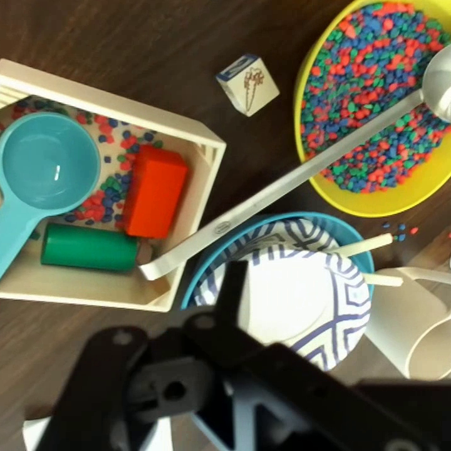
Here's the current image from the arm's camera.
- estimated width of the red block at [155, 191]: 3.8 cm.
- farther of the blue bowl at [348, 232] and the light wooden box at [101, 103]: The blue bowl.
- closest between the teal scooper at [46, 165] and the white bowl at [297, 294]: The teal scooper.
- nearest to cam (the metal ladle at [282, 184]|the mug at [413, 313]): The metal ladle.
